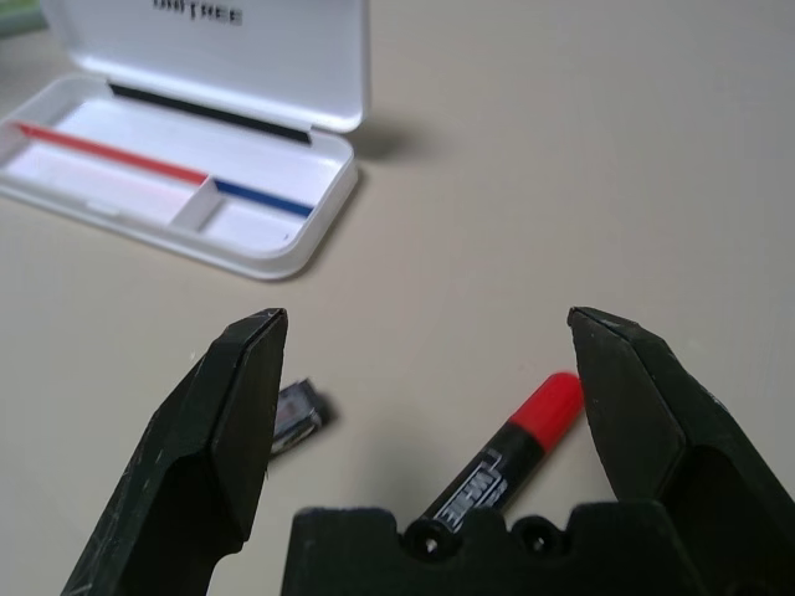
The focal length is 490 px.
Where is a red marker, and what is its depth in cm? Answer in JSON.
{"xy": [514, 452], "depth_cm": 16.2}
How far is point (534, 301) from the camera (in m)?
0.21
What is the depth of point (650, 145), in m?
0.26
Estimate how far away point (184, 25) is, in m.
0.25
